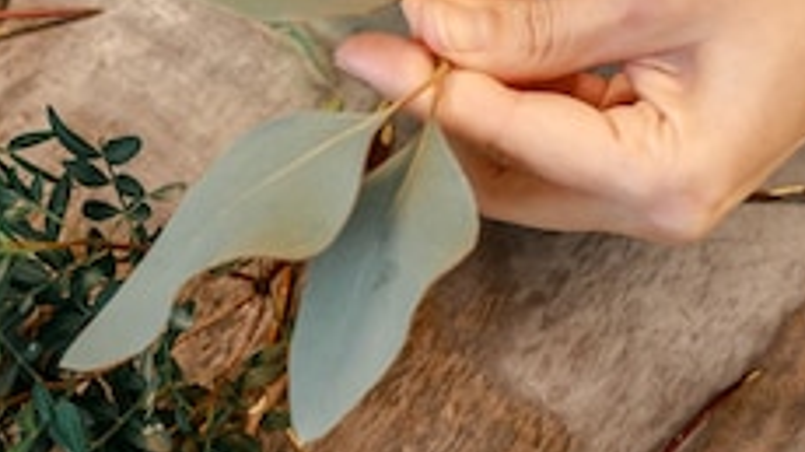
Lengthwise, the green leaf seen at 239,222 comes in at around 10.3 cm.
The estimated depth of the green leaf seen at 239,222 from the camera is 66.5 cm.
